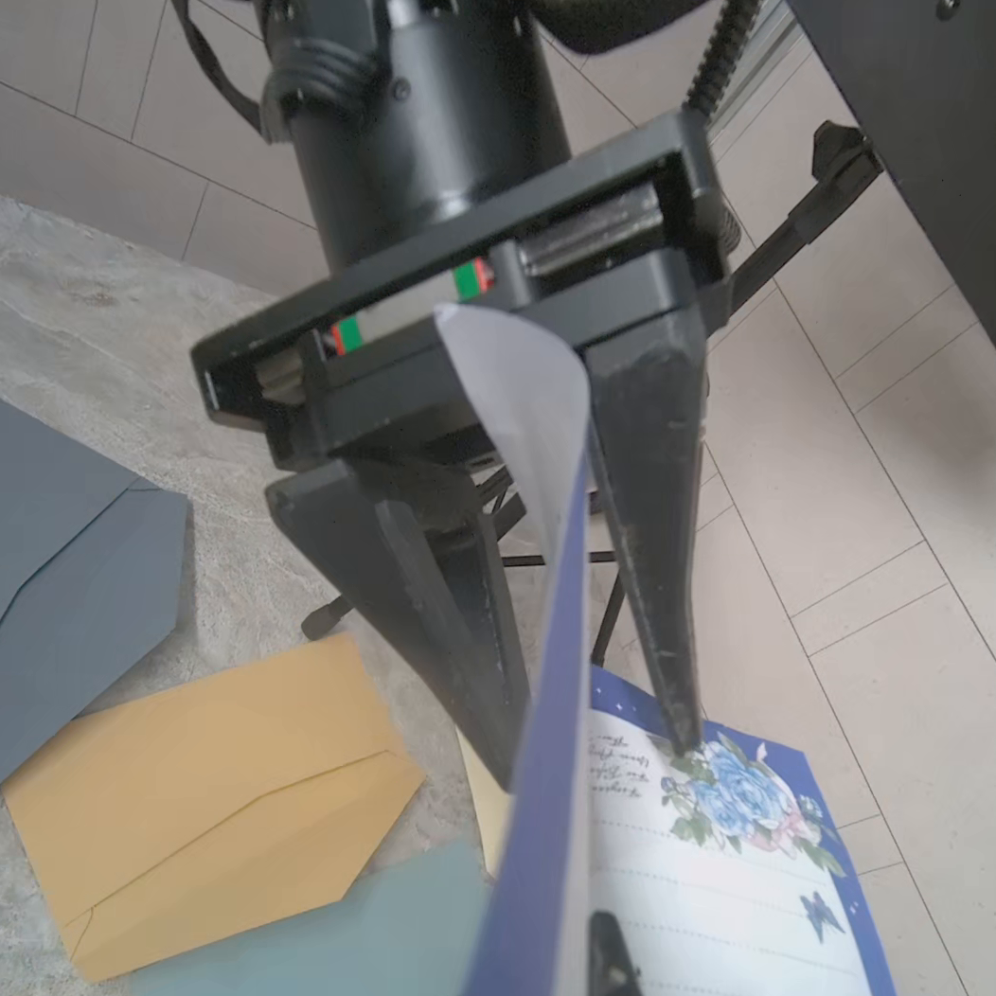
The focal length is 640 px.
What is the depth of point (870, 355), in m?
0.56
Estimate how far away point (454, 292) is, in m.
0.11
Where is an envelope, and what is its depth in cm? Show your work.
Location: (205, 809)
Opposite edges: (180, 687), (260, 924)
Apparent size = sqrt((260 - 180)**2 + (924 - 687)**2) = 250 px
Actual size ~ 14.4 cm
Depth = focal length * actual size / apparent size = 640 * 14.4 / 250 = 36.9 cm
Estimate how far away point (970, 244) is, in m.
0.34
